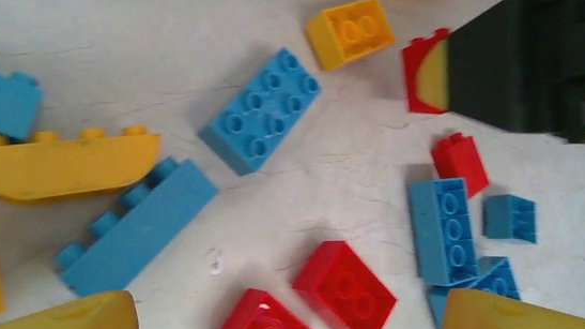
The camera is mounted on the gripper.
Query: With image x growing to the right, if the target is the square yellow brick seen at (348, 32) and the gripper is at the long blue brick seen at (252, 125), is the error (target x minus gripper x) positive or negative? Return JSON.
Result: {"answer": "positive"}
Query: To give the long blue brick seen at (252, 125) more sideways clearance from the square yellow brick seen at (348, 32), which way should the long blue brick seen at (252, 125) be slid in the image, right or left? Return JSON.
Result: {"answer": "left"}
